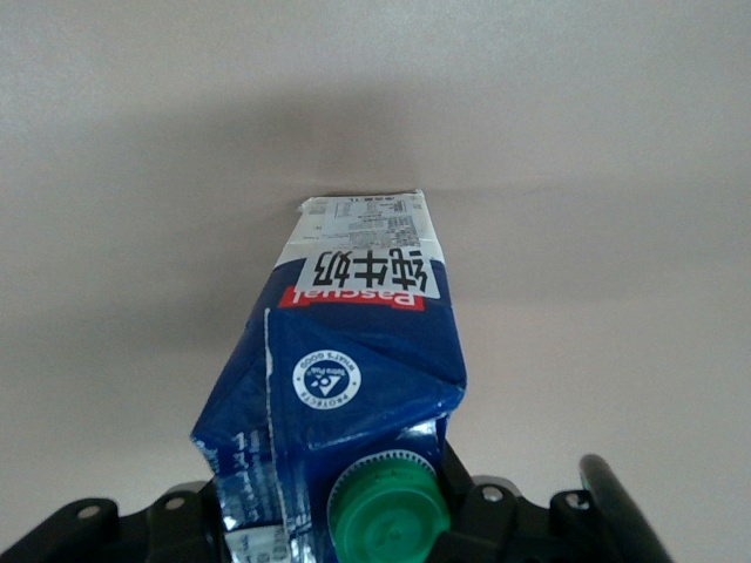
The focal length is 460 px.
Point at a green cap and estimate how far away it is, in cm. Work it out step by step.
Pixel: (390, 515)
Endpoints: (329, 510), (447, 510)
Apparent size = 447 - 329 = 118 px
True size ≈ 2.9 cm
Depth = focal length × true size / apparent size = 460 × 2.9 / 118 = 11.3 cm
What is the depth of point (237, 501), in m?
0.116
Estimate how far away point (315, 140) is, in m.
0.273
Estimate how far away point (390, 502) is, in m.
0.109
